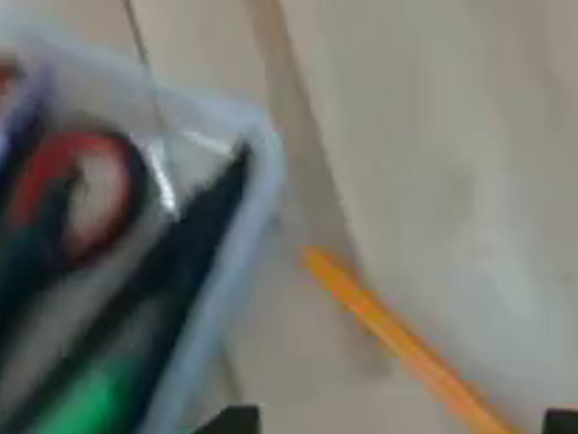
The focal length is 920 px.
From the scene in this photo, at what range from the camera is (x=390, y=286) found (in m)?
0.262

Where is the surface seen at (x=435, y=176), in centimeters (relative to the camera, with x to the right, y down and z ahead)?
(4.3, -1.1, 26.6)

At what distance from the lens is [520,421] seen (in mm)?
250

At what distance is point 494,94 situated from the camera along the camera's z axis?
26.8cm

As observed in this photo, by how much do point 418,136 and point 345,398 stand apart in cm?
7.9

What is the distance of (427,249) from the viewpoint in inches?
10.32

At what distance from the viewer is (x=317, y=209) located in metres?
0.269

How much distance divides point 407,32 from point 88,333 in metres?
0.128

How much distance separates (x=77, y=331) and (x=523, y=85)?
5.84 inches

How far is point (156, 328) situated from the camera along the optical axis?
0.259m

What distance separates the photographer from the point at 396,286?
0.262m

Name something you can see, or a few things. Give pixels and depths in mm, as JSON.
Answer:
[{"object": "red-handled scissors", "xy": [77, 184], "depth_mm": 274}]

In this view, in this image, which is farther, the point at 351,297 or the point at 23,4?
the point at 23,4

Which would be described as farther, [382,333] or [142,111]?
[142,111]

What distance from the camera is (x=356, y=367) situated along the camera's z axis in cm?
25.9

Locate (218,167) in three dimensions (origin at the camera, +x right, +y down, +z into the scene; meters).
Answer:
(-0.021, -0.014, 0.275)
